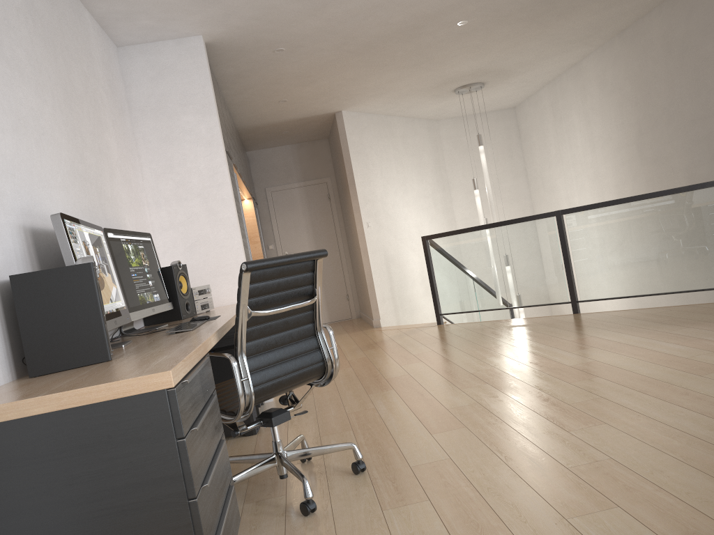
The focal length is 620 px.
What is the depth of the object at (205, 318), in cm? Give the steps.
Edge pixels: (191, 318), (219, 317)
Real size ≈ 14.6 cm
Size in the image = sqrt((219 - 191)^2 + (318 - 317)^2) = 28 px
Depth = focal length * real size / size in the image = 620 * 14.6 / 28 = 323.3 cm
